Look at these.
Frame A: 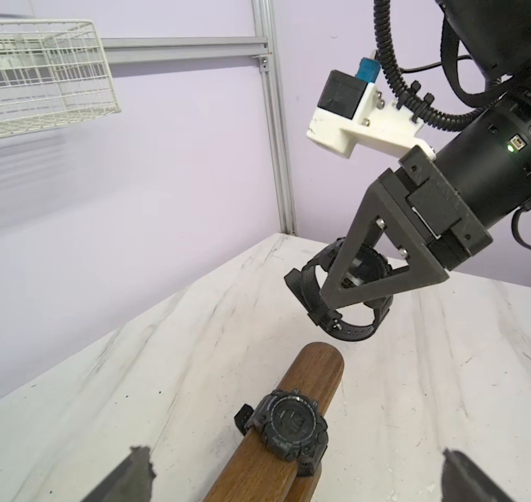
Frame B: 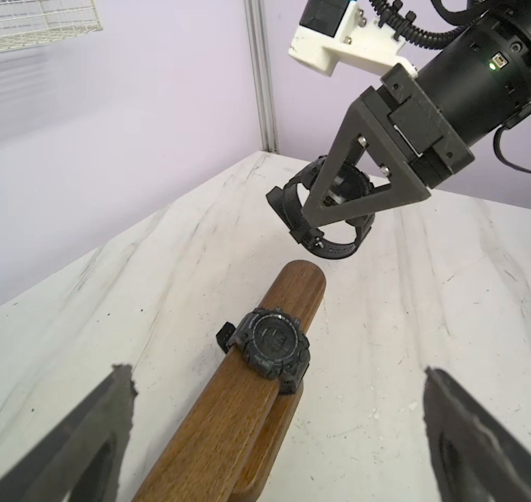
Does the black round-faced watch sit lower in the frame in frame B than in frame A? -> No
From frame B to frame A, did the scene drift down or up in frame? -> Down
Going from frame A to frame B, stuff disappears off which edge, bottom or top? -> Top
